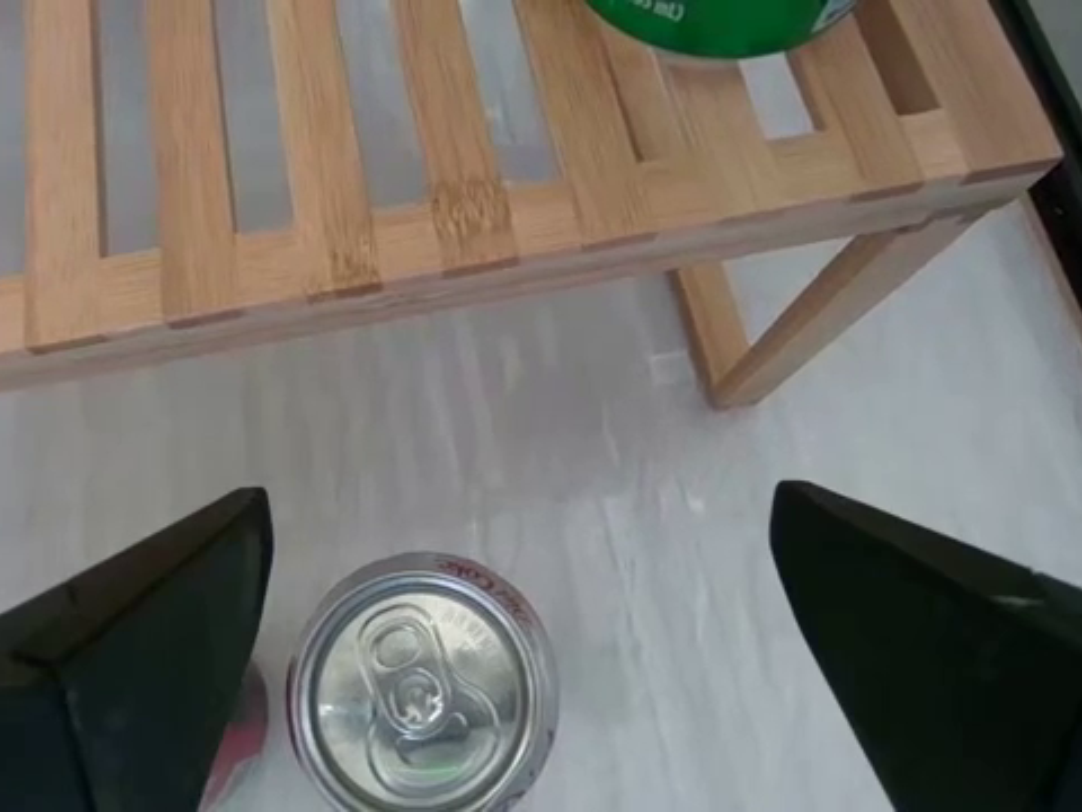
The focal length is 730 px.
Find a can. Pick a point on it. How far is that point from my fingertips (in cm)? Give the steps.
Where the fingertips would meet: pixel (523, 526), depth ≈ 10.9 cm
Can: pixel (424, 675), depth ≈ 15.8 cm
Ahead = object depth - fingertip depth = 15.8 - 10.9 = 4.9 cm
Right of the fingertips ≈ -1.6 cm
Down from the fingertips ≈ 4.1 cm
Total distance = sqrt(ahead^2 + right^2 + down^2) = sqrt(4.9^2 + (-1.6)^2 + 4.1^2) = 6.6 cm
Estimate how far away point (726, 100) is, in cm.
15.0
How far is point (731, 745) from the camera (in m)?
0.258
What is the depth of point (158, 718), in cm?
7.3
